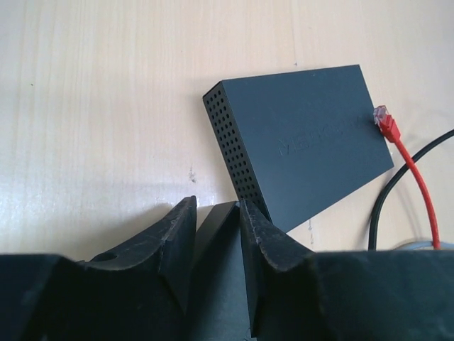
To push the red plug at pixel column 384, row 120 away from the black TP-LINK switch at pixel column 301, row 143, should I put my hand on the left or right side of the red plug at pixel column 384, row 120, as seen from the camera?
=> left
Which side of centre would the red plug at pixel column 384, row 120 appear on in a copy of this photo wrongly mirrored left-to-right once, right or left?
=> left
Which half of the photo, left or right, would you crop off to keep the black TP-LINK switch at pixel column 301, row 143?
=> left
